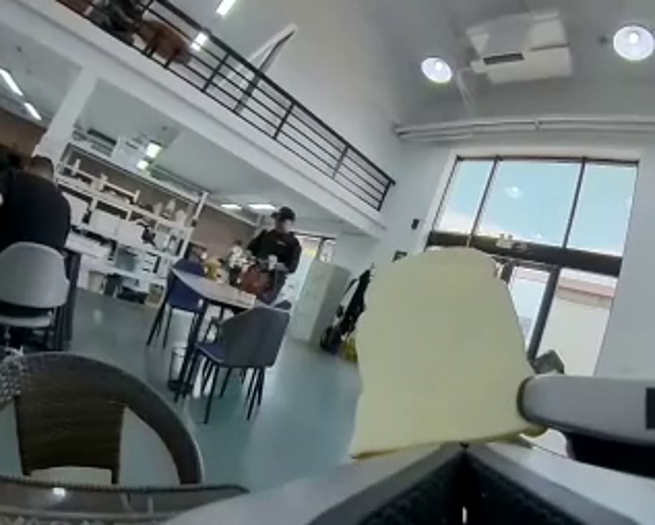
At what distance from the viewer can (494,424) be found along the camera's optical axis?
0.136 m

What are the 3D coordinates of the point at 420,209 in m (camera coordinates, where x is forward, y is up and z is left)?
(5.452, 0.977, -1.612)

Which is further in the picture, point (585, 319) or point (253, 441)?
point (585, 319)

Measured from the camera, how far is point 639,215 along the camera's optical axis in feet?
8.702

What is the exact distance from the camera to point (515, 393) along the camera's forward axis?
14.0 cm

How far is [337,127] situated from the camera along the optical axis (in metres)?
5.472

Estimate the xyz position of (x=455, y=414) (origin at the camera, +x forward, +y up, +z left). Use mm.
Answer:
(149, -84, -65)

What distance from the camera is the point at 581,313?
10.346ft

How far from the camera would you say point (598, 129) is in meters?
3.251

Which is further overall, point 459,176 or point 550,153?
point 459,176

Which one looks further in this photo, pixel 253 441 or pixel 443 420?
pixel 253 441

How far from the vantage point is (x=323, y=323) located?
5528 millimetres

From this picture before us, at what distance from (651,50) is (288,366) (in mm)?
5658

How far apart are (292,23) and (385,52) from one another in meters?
1.707

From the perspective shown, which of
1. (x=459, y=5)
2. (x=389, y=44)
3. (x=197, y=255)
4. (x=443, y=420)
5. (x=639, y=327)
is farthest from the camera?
(x=197, y=255)

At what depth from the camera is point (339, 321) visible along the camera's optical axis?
513.4cm

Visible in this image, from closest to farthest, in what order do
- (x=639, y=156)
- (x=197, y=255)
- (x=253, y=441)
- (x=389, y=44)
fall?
(x=253, y=441), (x=639, y=156), (x=389, y=44), (x=197, y=255)

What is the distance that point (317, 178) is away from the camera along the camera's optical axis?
5.172 metres

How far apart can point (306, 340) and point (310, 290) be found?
2.863 ft

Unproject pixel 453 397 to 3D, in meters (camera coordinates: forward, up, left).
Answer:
(0.154, -0.077, -0.066)

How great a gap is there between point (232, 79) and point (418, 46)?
3079 mm

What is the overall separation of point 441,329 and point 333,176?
5560 millimetres

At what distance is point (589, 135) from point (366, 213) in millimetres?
3997
